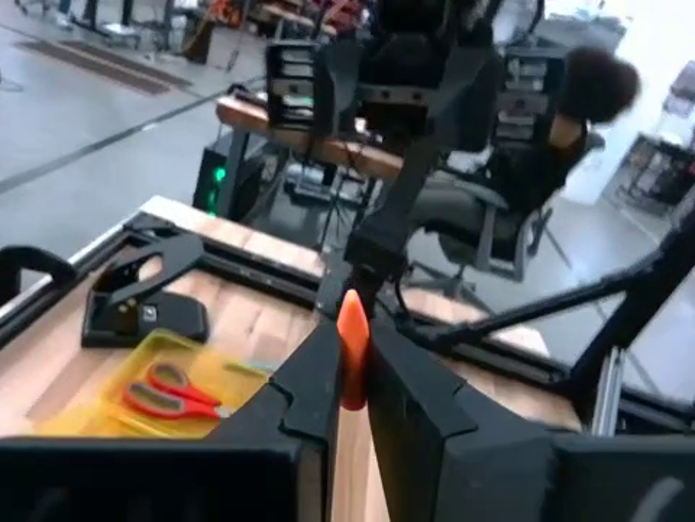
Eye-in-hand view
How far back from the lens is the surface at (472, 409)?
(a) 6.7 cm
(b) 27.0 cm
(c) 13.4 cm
a
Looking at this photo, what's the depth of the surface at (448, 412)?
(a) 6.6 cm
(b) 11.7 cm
a
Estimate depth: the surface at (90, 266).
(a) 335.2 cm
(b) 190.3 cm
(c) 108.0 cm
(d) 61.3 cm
d
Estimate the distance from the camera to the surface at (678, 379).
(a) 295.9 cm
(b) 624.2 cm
a
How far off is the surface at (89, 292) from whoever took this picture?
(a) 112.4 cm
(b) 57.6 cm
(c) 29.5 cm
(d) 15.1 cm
b
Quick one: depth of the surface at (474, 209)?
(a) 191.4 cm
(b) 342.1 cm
a
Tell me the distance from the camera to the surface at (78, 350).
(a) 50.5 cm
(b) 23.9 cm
a
